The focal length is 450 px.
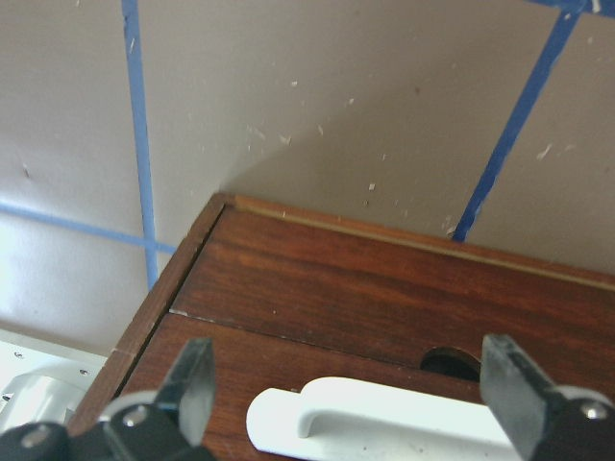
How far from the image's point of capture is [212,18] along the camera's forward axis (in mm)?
261

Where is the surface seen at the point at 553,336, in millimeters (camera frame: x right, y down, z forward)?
(151, 68, 284)

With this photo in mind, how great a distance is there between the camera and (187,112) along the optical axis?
302 millimetres

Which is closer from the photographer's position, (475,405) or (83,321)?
(475,405)

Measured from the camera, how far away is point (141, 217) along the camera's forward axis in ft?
1.210

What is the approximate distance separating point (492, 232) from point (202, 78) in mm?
223

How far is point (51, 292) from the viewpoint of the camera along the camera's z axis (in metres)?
0.456

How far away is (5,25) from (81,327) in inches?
12.34

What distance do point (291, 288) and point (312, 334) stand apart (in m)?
0.036

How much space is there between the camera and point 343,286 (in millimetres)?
281

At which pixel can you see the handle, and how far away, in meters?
[384, 422], 0.181 meters

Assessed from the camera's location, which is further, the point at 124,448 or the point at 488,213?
the point at 488,213

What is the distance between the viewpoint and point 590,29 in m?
0.230

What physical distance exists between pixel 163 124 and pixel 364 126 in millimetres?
139

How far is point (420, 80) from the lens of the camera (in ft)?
0.858

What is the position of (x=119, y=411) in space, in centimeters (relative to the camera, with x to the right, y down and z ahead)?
(-4.3, 4.0, 9.8)

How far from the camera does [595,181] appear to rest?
0.920 ft
